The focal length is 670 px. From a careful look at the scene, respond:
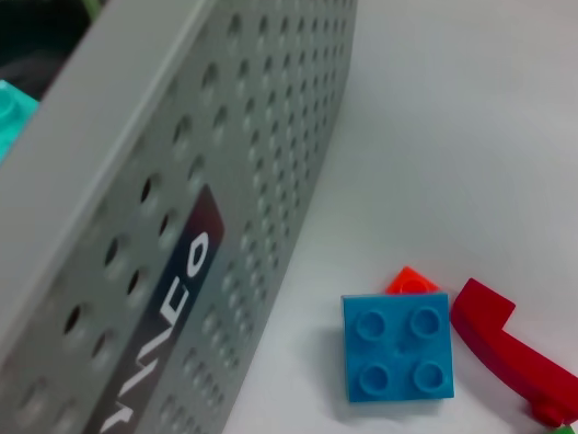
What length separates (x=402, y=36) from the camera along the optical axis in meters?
0.27

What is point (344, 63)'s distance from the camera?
22.7 centimetres

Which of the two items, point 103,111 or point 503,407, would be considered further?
point 503,407

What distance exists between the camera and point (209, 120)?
10.5 cm

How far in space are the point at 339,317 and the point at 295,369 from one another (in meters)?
0.02

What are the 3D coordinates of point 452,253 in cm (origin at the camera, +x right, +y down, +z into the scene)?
(5.5, 1.2, 22.4)

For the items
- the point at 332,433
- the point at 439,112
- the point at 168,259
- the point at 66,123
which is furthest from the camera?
the point at 439,112

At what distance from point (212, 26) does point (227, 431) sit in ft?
0.46

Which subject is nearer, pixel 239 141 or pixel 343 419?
pixel 239 141

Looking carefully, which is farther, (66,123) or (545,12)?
(545,12)

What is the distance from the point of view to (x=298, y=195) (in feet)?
0.63

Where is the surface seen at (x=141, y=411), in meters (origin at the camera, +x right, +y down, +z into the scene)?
(-0.025, 0.034, 0.115)

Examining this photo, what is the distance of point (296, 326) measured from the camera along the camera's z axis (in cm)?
21.5

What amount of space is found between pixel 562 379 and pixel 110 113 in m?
0.17

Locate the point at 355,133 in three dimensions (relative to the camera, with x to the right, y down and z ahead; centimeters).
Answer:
(2.4, -3.1, 24.7)

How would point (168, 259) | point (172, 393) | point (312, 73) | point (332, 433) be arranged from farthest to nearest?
point (332, 433)
point (312, 73)
point (172, 393)
point (168, 259)

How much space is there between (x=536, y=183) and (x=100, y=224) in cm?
18.9

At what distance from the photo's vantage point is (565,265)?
0.22 meters

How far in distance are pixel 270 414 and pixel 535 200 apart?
0.379 feet

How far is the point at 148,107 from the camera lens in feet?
0.22

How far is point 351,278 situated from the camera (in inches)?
8.73

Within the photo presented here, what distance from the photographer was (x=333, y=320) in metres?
0.22

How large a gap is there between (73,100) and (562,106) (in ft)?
0.72
